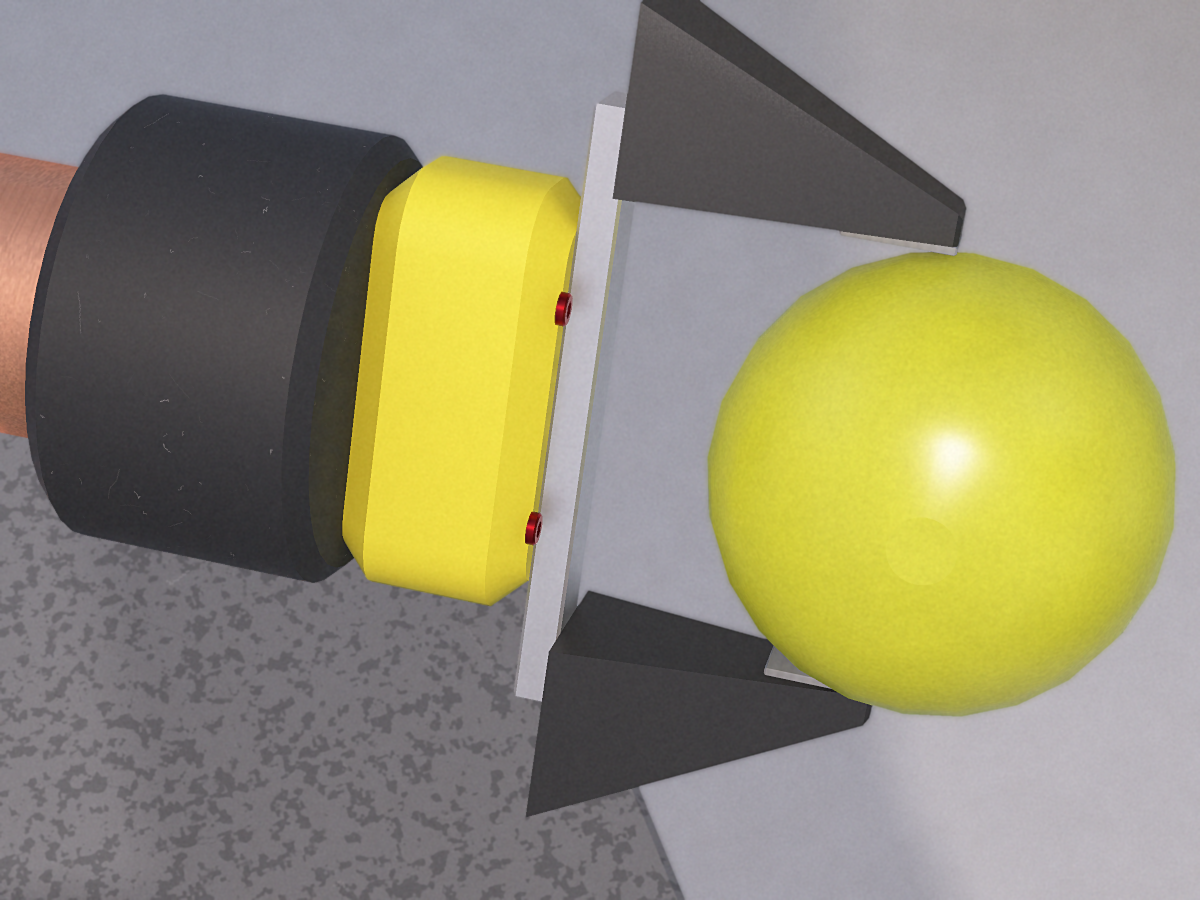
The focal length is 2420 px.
Depth estimate for point (x=22, y=10), please. Measure in feet.
Answer:
Point (x=22, y=10) lies at roughly 6.1 ft from the camera.
Which one is closer up, point (x=547, y=132) or point (x=854, y=685)?
Answer:
Between point (x=547, y=132) and point (x=854, y=685), the one more in the foreground is point (x=854, y=685).
How far is point (x=22, y=10) to point (x=691, y=747) (feet)?
Answer:
The direct distance between point (x=22, y=10) and point (x=691, y=747) works out to 5.2 ft.
At what distance from the camera does point (x=586, y=579) appear (feet)?
Answer:
Point (x=586, y=579) sits 5.2 ft from the camera.
Distance between point (x=1013, y=807) and point (x=547, y=132) please
Measure in feet.
Answer:
Point (x=1013, y=807) and point (x=547, y=132) are 2.0 ft apart.
What depth does the camera see point (x=1013, y=807) at (feet)?
Answer:
Measured from the camera, point (x=1013, y=807) is 4.9 ft away.
What's the spatial distance between point (x=586, y=579) and point (x=854, y=685) (feet)?
Answer:
A string stretched from point (x=586, y=579) to point (x=854, y=685) would measure 4.1 ft.
Determine whether point (x=525, y=184) is positioned at a distance of less than 2 ft from the camera. Yes or no?
Answer:
Yes
